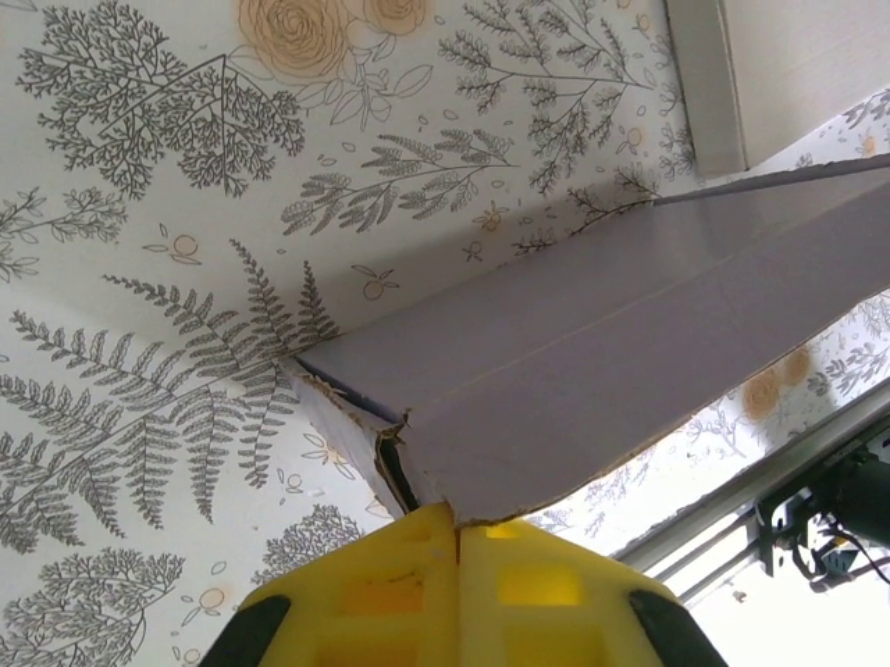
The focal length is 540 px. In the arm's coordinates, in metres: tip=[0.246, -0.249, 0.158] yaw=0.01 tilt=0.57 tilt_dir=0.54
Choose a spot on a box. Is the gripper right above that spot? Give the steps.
Box: pixel (502, 392)
Where the gripper would land: (313, 395)
Gap right in the picture ~ 0.019 m
Gap up in the picture ~ 0.019 m
Picture right, in the arm's axes = (cos(yaw), sin(yaw)) = (cos(0.01), sin(0.01)) = (1.000, 0.010)
Picture up, in the arm's axes = (-sin(yaw), cos(yaw)) = (-0.010, 1.000)
Move = gap right * picture right + gap up * picture up = 0.019 * (1.000, 0.010) + 0.019 * (-0.010, 1.000) = (0.019, 0.019) m
New position = tip + move = (0.246, -0.249) + (0.019, 0.019) = (0.265, -0.230) m
Length of the move = sqrt(0.019**2 + 0.019**2) = 0.027 m
Lined up (within 0.02 m)? 0.027 >= 0.02, so no
